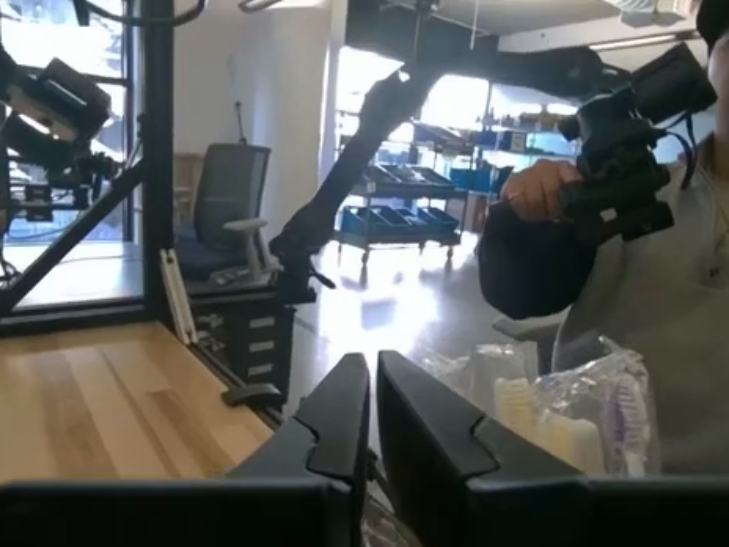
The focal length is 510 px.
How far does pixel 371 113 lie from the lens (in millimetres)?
751

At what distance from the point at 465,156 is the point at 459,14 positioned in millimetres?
1433

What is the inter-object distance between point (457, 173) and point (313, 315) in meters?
2.538

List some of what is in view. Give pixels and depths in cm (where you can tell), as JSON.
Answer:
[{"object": "wooden counter", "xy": [29, 414], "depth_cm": 45.7}, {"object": "black frame post", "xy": [157, 146], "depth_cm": 68.8}, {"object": "grey sweatshirt", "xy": [718, 304], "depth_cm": 71.7}, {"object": "crinkled clear plastic pack", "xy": [561, 401]}, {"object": "office chair", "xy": [228, 209], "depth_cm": 275.0}]

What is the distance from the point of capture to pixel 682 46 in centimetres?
53.8

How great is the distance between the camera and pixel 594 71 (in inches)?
23.09

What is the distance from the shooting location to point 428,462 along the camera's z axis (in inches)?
2.77

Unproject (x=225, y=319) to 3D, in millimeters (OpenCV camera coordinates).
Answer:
(-227, 75, 813)

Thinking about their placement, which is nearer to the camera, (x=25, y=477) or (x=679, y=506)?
(x=679, y=506)

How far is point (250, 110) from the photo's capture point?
4315 mm

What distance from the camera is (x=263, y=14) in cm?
417.7

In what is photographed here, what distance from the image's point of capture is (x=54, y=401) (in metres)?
0.485

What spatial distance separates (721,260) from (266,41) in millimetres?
4209

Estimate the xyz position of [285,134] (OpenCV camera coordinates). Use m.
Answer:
(-0.699, -1.212, 4.411)

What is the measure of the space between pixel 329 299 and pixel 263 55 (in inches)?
84.22

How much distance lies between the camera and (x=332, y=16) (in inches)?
170.88

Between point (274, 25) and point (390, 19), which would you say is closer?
point (274, 25)

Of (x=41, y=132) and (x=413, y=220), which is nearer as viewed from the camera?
(x=41, y=132)
